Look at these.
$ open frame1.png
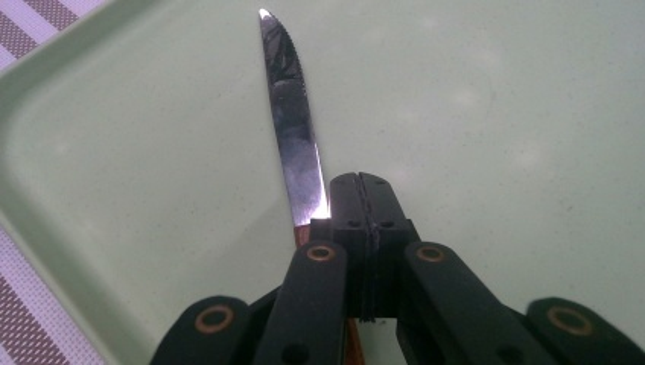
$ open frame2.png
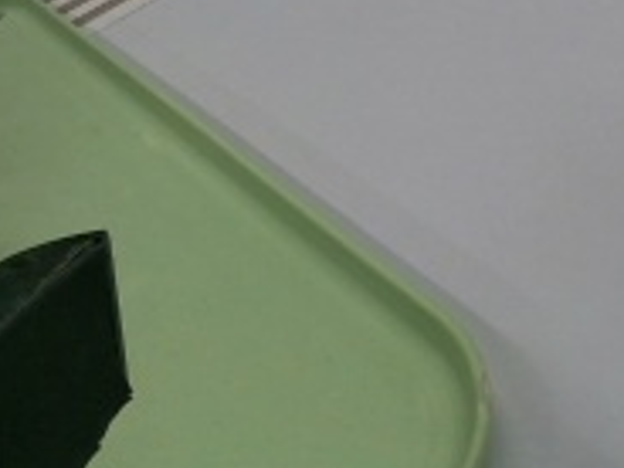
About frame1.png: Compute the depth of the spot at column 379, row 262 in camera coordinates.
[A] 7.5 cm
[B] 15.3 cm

A

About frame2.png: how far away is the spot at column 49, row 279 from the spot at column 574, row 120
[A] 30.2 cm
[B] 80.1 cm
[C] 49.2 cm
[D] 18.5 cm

D

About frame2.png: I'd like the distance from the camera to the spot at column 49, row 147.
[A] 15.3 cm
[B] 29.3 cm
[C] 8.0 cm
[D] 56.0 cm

B

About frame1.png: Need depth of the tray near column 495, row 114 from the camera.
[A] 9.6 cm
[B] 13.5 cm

B

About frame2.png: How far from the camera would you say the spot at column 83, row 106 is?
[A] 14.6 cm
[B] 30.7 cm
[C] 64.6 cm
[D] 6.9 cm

B

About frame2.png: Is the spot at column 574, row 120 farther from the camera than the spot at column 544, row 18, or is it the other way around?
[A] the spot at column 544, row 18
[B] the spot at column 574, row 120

A

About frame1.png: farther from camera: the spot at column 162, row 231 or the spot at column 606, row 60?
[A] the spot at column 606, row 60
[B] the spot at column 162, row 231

A

